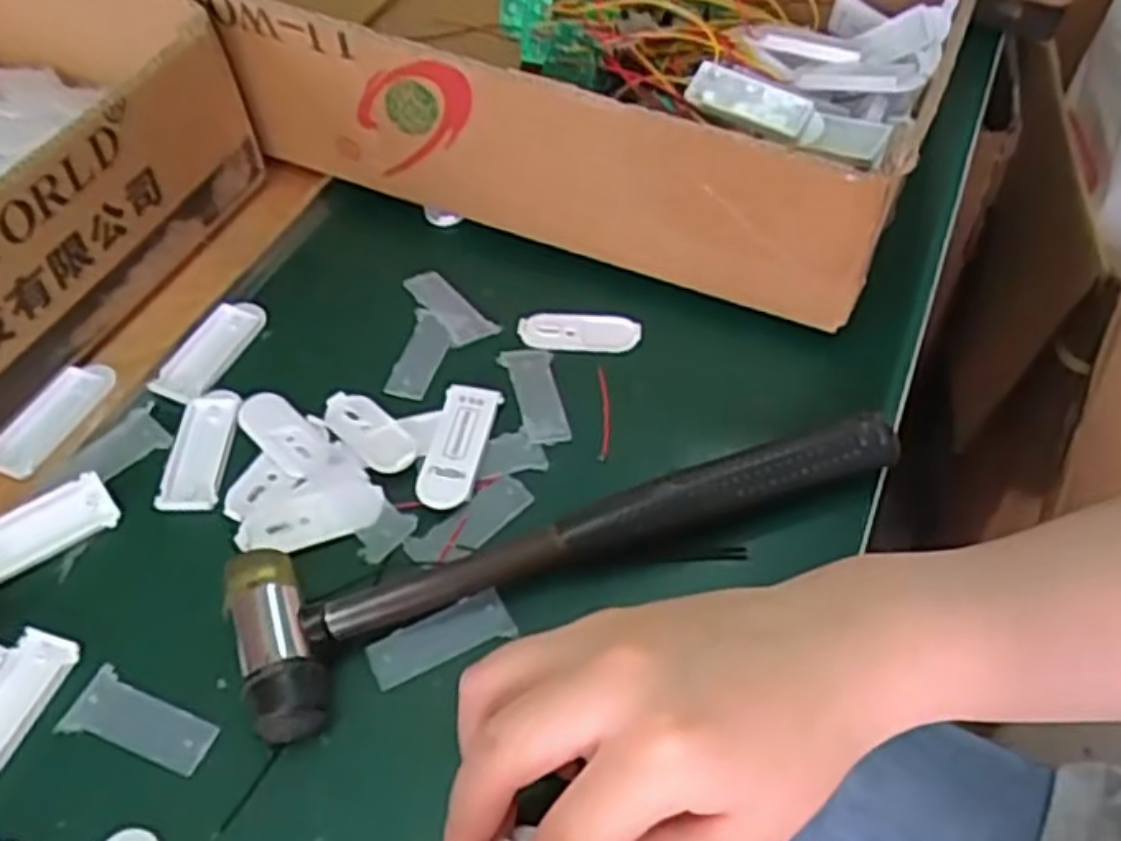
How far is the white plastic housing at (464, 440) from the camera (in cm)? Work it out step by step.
Edges: (477, 387), (435, 511)
True span ≈ 4.9 cm
Apparent span = √((477 − 435)² + (511 − 387)²) = 131 px
Focal length ≈ 940 px
Depth = focal length × true span ÷ apparent span = 940 × 4.9 ÷ 131 = 35.2 cm
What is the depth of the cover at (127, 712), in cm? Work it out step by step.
Edges: (76, 698), (196, 768)
True span ≈ 4.4 cm
Apparent span = √((196 − 76)² + (768 − 698)²) = 139 px
Depth = focal length × true span ÷ apparent span = 940 × 4.4 ÷ 139 = 29.8 cm
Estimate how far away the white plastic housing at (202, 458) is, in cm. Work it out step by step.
Edges: (213, 391), (183, 511)
True span ≈ 4.7 cm
Apparent span = √((213 − 183)² + (511 − 391)²) = 124 px
Depth = focal length × true span ÷ apparent span = 940 × 4.7 ÷ 124 = 35.6 cm
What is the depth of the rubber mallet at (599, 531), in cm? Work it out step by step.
Edges: (226, 611), (896, 460)
True span ≈ 24.1 cm
Apparent span = √((896 − 226)² + (611 − 460)²) = 687 px
Depth = focal length × true span ÷ apparent span = 940 × 24.1 ÷ 687 = 33.0 cm
